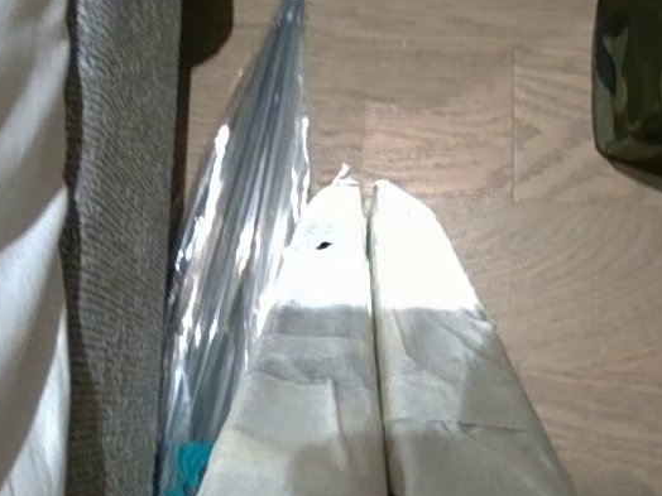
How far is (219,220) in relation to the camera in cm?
62.0

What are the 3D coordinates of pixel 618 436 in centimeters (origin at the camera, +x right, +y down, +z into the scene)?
(21.8, 14.5, 63.9)

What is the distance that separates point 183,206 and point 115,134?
0.860 feet

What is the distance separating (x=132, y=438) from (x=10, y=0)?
25.1 centimetres

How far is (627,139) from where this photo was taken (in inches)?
24.70

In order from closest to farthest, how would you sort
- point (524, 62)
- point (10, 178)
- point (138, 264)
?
point (10, 178) → point (138, 264) → point (524, 62)

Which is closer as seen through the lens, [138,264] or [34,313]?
[34,313]

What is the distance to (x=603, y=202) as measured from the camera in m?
0.67

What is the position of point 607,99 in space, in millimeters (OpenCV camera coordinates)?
(214, -117, 654)

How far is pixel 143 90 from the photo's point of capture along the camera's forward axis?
441 millimetres

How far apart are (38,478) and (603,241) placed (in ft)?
1.65

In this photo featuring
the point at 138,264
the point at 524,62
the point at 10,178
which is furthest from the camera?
the point at 524,62

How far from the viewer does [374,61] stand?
26.82 inches

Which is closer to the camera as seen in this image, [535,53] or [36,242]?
[36,242]

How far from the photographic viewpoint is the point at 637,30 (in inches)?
23.97

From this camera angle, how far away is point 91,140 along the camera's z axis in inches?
13.87

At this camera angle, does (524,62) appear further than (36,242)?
Yes

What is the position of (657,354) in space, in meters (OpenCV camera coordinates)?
(0.251, 0.083, 0.649)

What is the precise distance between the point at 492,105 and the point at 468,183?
0.07 meters

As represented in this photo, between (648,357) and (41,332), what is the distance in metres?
0.51

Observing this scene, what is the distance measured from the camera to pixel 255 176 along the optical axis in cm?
63.7

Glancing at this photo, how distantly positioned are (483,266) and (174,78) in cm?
28.4

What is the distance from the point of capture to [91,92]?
0.35 metres
